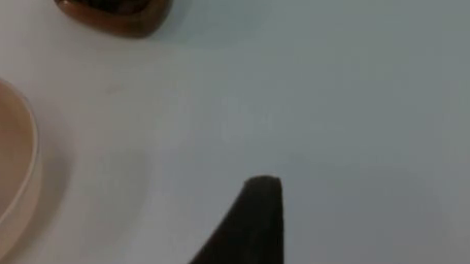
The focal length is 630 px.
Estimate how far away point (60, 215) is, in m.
0.418
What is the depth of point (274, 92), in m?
0.476
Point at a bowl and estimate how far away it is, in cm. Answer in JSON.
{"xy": [1, 170], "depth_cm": 43.4}
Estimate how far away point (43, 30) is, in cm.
52.4
